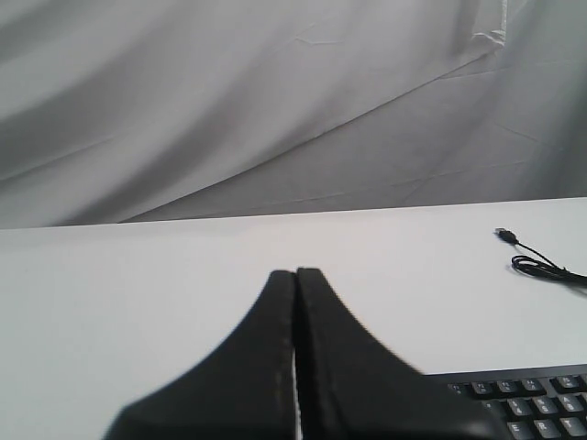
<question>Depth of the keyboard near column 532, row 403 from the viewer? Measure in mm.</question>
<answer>223 mm</answer>
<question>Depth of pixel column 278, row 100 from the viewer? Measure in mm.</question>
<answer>683 mm</answer>
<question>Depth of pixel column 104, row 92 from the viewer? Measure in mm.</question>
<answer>684 mm</answer>
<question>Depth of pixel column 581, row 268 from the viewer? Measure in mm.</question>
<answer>370 mm</answer>
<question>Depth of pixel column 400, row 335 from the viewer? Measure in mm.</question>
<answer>311 mm</answer>
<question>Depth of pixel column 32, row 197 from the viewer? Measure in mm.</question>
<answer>761 mm</answer>
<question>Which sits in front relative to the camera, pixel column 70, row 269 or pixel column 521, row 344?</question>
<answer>Pixel column 521, row 344</answer>
